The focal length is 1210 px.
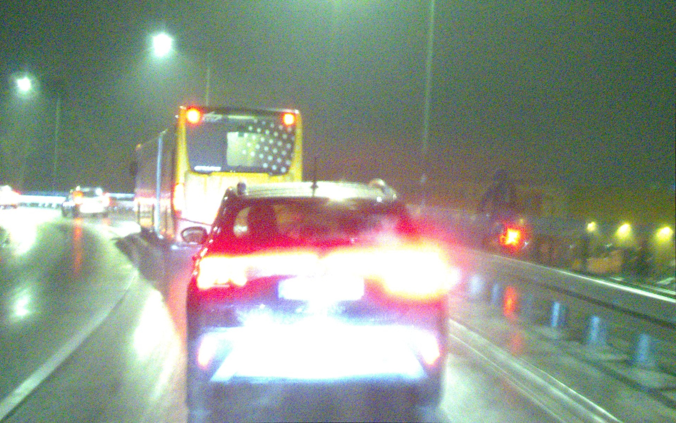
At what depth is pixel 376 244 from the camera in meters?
7.12

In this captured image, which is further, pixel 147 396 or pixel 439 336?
pixel 147 396

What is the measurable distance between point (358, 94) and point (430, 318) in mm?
1376

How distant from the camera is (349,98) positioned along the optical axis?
701 centimetres

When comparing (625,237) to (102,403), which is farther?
(625,237)

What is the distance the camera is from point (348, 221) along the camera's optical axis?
7124mm

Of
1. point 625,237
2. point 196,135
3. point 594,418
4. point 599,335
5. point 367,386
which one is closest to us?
point 367,386

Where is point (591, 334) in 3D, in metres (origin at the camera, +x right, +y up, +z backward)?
(2.36, -1.17, -11.12)

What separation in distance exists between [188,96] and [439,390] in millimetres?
16438

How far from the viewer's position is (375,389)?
23.1ft

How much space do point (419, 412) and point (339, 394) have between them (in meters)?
0.54

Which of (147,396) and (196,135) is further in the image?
(196,135)

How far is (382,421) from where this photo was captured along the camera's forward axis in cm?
690

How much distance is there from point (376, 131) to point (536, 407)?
2592 millimetres

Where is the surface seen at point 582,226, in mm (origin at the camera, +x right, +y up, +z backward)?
(4260, -321, -20830)

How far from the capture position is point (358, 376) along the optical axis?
6.98m

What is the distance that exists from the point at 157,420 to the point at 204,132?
51.3ft

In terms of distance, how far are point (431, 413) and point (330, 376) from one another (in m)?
0.67

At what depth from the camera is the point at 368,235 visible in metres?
7.13

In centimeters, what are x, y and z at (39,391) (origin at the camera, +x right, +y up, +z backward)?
(-217, -134, -885)

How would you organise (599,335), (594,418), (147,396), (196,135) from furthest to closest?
1. (196,135)
2. (599,335)
3. (147,396)
4. (594,418)

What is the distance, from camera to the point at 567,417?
7.95m

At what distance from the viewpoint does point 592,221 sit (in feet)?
65.4
